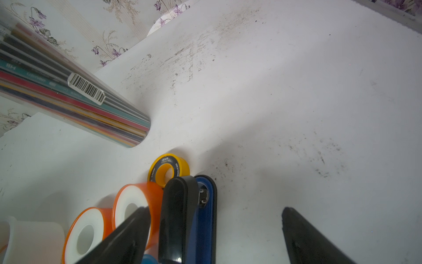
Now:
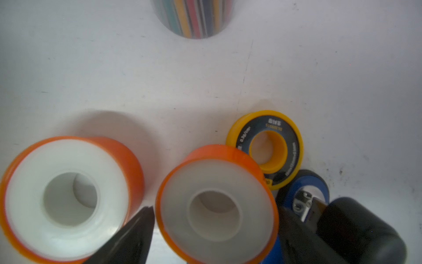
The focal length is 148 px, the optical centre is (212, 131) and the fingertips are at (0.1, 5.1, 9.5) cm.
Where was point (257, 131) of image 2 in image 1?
[157, 167]
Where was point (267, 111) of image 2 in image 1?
[161, 156]
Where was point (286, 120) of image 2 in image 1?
[170, 155]
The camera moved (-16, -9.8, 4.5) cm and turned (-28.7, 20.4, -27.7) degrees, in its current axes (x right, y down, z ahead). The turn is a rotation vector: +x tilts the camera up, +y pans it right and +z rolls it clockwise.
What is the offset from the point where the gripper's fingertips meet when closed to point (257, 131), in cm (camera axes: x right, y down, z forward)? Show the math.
Same point in image 1: (157, 167)
Lens distortion: small
Corrected for the turn = (157, 167) rotated by (28.7, -20.4, 27.7) degrees = (85, 37)
Parallax in x = 85 - 257 = -172 px
Pixels from centre = 85 - 212 = -127 px
Depth = (focal length * move right - pixels from centre * move ahead) / parallax = (148 * (-16) - (-127) * 4.5) / (-172) = (-2368 - (-571.5)) / (-172) = -1796.5 / (-172) = 10.4 cm
Right of the camera = (x - centre x) * depth / focal length = (257 - 212) * 10.4 / 148 = 3.2 cm
Down from the camera = (y - centre y) * depth / focal length = (131 - 131) * 10.4 / 148 = 0.0 cm
Offset = (right, down, depth) - fingertips = (3.2, 0.0, 10.4) - (0.1, 5.1, 9.5) = (3.1, -5.1, 0.9) cm
Between the fingers? no
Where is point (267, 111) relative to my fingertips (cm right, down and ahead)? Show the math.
Same point in image 1: (161, 156)
Lens distortion: small
Corrected for the turn = (161, 156) rotated by (28.7, -20.4, 27.7) degrees = (95, 25)
Parallax in x = 95 - 267 = -172 px
Pixels from centre = 95 - 212 = -117 px
Depth = (focal length * move right - pixels from centre * move ahead) / parallax = (148 * (-16) - (-117) * 4.5) / (-172) = (-2368 - (-526.5)) / (-172) = -1841.5 / (-172) = 10.7 cm
Right of the camera = (x - centre x) * depth / focal length = (267 - 212) * 10.7 / 148 = 4.0 cm
Down from the camera = (y - centre y) * depth / focal length = (111 - 131) * 10.7 / 148 = -1.4 cm
Offset = (right, down, depth) - fingertips = (4.0, -1.4, 10.7) - (0.1, 5.1, 9.5) = (3.9, -6.5, 1.2) cm
Between the fingers? no
